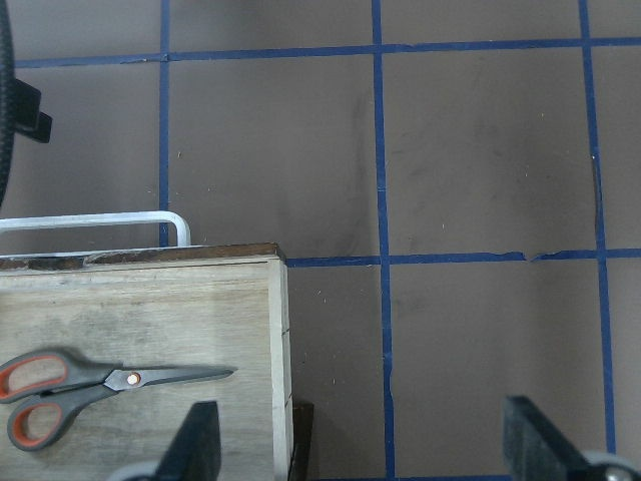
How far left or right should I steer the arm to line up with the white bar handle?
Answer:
14.7cm left
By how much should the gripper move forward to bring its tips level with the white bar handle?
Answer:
around 21.5cm
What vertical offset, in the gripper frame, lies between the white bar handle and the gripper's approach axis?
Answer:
5.6cm up
